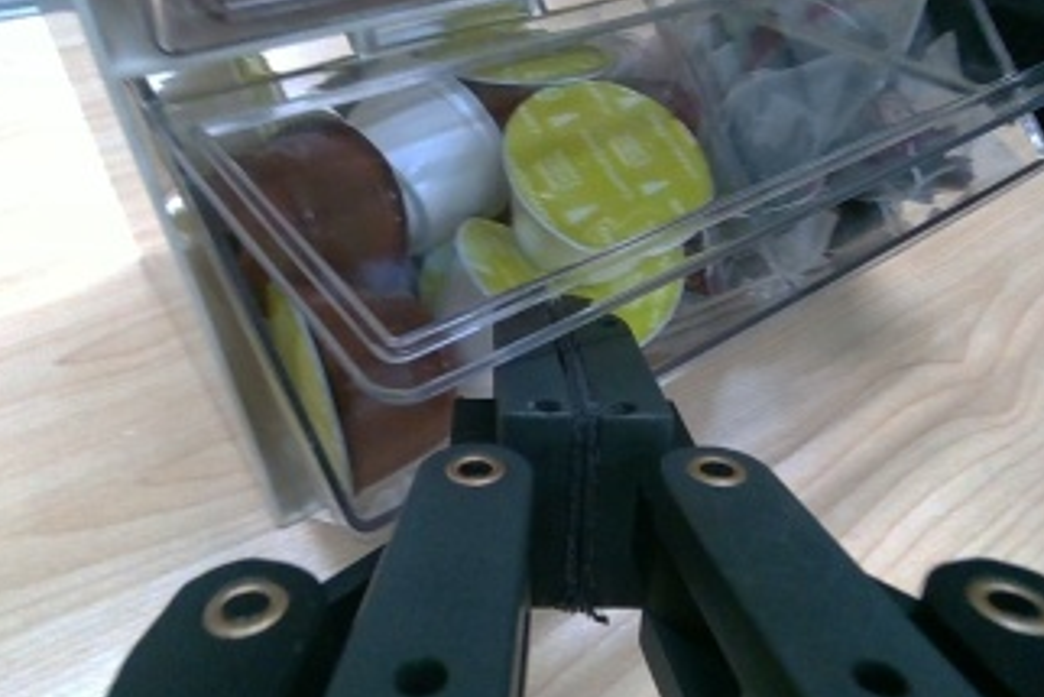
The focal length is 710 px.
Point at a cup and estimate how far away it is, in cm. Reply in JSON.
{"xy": [426, 121], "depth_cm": 17.8}
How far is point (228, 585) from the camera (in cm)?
6.3
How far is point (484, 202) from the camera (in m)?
0.184
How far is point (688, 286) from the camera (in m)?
0.193
